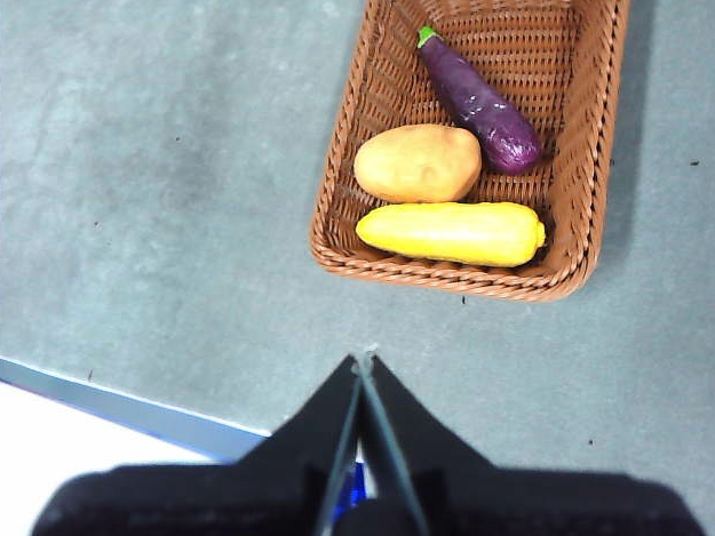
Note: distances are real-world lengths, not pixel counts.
Please compute the straight-line distance between pixel (209, 313) and pixel (68, 232).
=> About 20.9 centimetres
I'm checking: pixel (420, 433) further than 20 centimetres from the camera? True or false?
=> False
Can you tell how far pixel (209, 313) is from the camera?
=> About 46.0 centimetres
Can you tell how much farther the camera is from pixel (68, 232) than from pixel (398, 66)?
=> About 12.1 centimetres
What's the camera's distance to pixel (558, 71)?
=> About 40.9 centimetres
is pixel (322, 165) closer than 30 centimetres to the camera
True or false?
=> False
